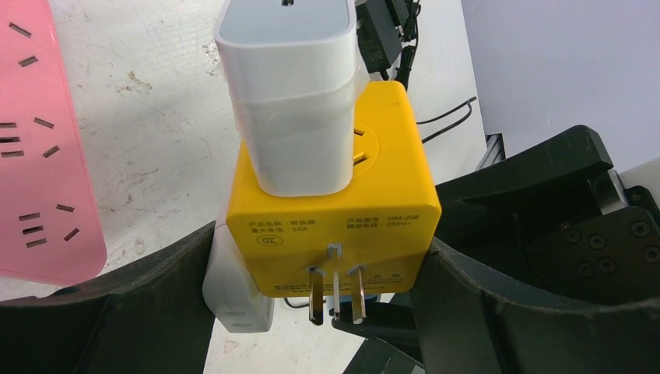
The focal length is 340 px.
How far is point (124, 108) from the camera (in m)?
0.211
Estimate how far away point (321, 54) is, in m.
0.064
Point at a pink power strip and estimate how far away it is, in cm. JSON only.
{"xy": [51, 235], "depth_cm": 16.1}
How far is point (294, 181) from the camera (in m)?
0.088
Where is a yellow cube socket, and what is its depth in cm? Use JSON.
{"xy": [360, 229], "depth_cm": 9.8}
